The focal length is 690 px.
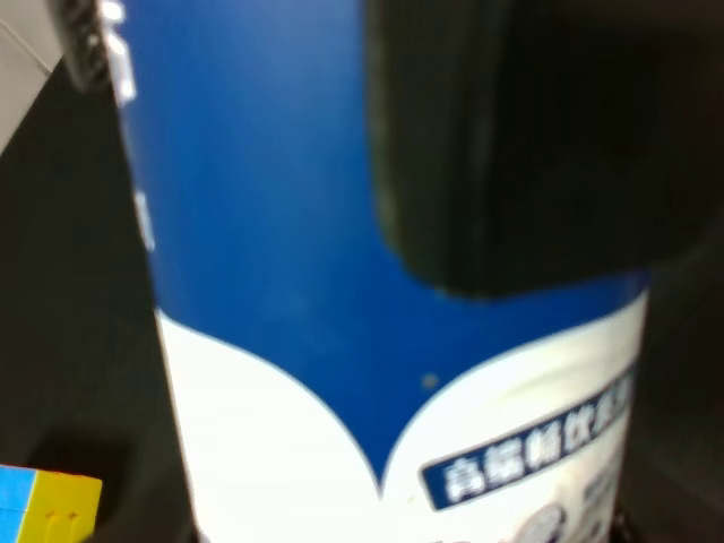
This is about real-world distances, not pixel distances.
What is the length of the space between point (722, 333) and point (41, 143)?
443mm

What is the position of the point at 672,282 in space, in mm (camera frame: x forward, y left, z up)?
(340, -153, -7)

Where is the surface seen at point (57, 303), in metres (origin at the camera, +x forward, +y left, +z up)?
(0.430, 0.188, -0.022)

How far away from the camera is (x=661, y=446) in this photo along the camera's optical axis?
12.35 inches

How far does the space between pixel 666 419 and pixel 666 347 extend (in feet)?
0.111

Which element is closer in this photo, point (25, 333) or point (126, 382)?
point (126, 382)

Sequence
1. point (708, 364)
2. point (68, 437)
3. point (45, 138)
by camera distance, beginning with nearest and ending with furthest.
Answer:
point (708, 364) → point (68, 437) → point (45, 138)

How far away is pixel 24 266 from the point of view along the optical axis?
0.448 m

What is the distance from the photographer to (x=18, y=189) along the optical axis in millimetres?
477

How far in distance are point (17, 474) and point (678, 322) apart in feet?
1.049

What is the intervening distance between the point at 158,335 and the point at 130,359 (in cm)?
2.1

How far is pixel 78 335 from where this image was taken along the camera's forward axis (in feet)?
1.365

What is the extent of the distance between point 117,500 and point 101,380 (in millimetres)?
69

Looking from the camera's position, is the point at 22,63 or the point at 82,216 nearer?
the point at 82,216

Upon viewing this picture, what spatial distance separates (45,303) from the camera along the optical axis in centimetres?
43.2

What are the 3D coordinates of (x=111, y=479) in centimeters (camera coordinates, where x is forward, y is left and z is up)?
(37.3, 13.4, -11.3)

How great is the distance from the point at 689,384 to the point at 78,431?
32.0 centimetres

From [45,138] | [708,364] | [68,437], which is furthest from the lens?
[45,138]

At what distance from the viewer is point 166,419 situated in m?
0.380

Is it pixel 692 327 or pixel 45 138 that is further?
pixel 45 138

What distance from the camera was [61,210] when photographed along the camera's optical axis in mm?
460

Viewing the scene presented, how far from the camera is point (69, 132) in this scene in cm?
48.7

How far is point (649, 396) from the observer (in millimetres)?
323
